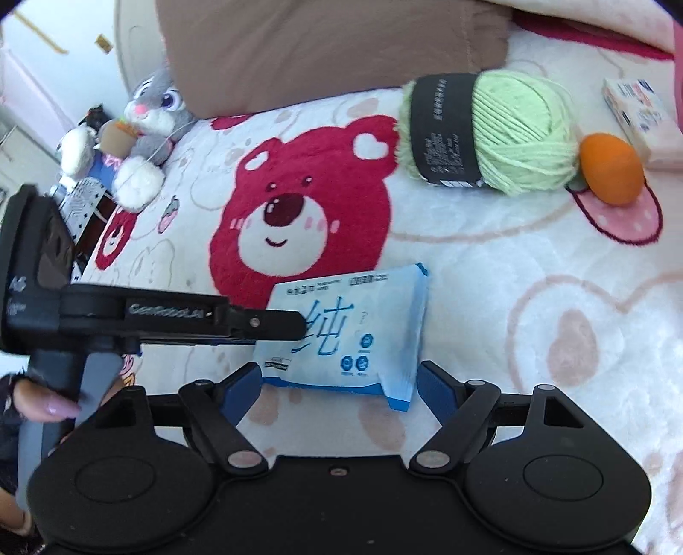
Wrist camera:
The depth of point (520,160) is 13 cm.
The photo places the brown pillow @ (325,47) at a depth of 28 cm.
In this image, the depth of point (462,513) is roughly 4 cm.
The vector from the plush rabbit @ (145,128) to the brown pillow @ (325,47) has a length of 50 cm.
In terms of distance to the camera, between the plush rabbit @ (145,128) and point (425,281) the larger belongs to the plush rabbit @ (145,128).
The estimated depth of point (377,226) from the camera is 22 cm.
